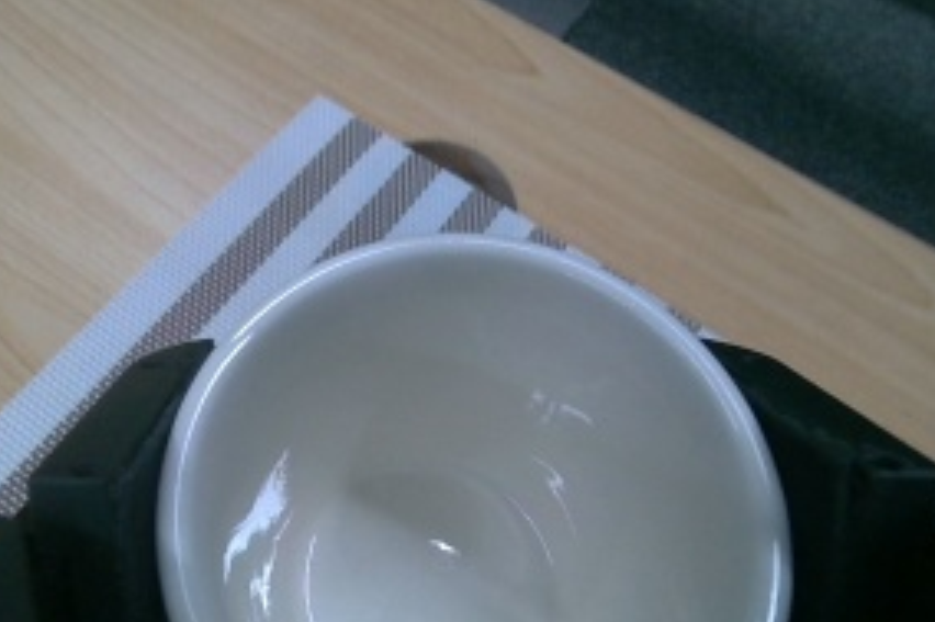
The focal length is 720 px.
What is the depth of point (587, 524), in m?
0.09
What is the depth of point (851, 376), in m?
0.20
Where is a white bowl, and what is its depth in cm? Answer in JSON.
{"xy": [475, 524], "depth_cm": 9.4}
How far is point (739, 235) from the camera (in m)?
0.22
